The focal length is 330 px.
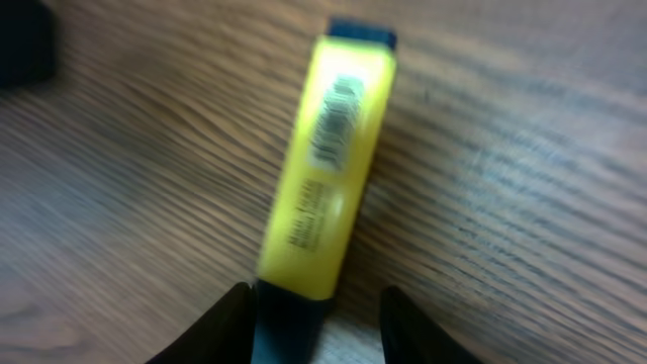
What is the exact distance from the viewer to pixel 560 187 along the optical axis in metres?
0.10

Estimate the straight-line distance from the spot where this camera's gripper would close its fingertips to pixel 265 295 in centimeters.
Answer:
1.6

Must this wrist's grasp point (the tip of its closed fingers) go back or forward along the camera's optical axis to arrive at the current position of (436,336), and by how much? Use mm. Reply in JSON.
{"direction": "back", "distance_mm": 32}

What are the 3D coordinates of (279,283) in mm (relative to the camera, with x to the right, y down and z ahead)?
(-12, 30, 96)

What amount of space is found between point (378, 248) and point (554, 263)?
51 millimetres

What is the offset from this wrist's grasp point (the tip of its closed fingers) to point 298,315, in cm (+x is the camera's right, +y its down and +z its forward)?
(-0.6, 0.5, 0.1)

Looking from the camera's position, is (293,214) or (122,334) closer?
(293,214)

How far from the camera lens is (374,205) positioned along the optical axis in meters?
0.11

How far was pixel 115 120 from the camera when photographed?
0.14 metres

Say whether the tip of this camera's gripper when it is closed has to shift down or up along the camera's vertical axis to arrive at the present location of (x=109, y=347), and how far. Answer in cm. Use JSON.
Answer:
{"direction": "down", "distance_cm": 3.5}

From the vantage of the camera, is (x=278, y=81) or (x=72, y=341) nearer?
(x=278, y=81)

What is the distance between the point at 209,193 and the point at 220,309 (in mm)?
60

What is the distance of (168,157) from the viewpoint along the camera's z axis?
0.13 metres

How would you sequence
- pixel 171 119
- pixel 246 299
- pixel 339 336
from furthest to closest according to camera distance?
pixel 171 119 > pixel 339 336 > pixel 246 299

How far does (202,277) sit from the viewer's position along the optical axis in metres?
0.12

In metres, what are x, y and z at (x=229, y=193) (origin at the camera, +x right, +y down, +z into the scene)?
(-0.034, 0.005, 0.123)

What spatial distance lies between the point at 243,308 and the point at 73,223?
0.11 metres

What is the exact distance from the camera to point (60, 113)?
0.483 feet

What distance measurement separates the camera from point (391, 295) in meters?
0.08

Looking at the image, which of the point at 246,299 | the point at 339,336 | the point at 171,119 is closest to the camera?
the point at 246,299

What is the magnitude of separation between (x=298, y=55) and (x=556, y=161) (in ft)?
0.29

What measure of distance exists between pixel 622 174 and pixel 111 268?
18.2 cm

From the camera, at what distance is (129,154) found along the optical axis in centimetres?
13.6

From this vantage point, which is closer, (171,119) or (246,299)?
(246,299)

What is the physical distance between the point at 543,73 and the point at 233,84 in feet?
0.34

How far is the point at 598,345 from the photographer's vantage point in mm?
91

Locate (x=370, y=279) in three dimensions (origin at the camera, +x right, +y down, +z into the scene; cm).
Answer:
(1.7, 3.3, 10.8)
